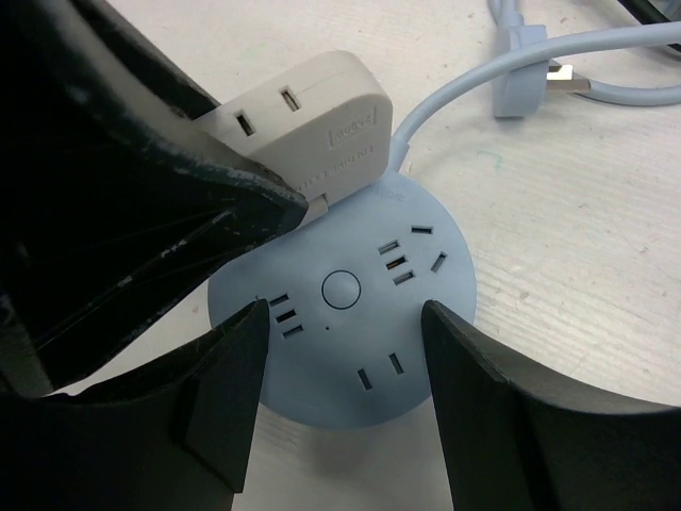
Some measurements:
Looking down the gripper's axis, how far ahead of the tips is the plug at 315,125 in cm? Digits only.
1.0
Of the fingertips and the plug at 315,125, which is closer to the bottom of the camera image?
the fingertips
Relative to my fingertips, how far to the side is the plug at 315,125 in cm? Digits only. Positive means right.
-0.7
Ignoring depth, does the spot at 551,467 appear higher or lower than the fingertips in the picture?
lower
